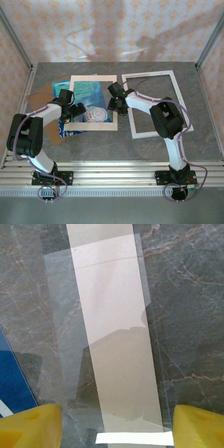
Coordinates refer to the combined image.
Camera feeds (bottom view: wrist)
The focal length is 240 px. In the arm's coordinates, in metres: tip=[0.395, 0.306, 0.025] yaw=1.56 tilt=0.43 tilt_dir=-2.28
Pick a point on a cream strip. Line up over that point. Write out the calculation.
Cream strip: at (111, 321)
Where the gripper would land: (122, 409)
Offset right in the image ≈ -0.004 m
Offset up in the image ≈ 0.036 m
Image right, in the arm's axes = (cos(yaw), sin(yaw)) = (cos(1.56), sin(1.56)) = (0.011, 1.000)
Image up, in the arm's axes = (-sin(yaw), cos(yaw)) = (-1.000, 0.011)
Move = offset right · image right + offset up · image up = -0.004 · (0.011, 1.000) + 0.036 · (-1.000, 0.011) = (-0.036, -0.004) m
New position = tip + move = (0.395, 0.306) + (-0.036, -0.004) = (0.359, 0.302) m
Distance to move = √((-0.036)² + (-0.004)²) = 0.036 m
Lined up before moving (within 0.02 m)? 0.036 ≥ 0.02, so no
